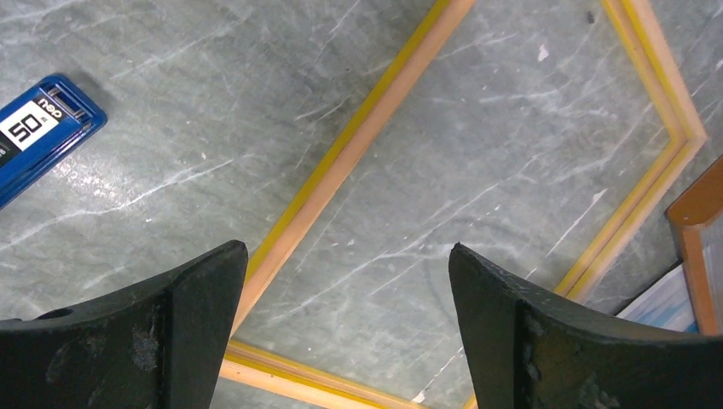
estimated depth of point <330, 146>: 26 centimeters
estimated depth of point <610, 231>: 40 centimeters
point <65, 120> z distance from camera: 17 centimeters
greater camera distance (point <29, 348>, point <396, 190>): Point <396, 190>
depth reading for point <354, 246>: 30 centimeters
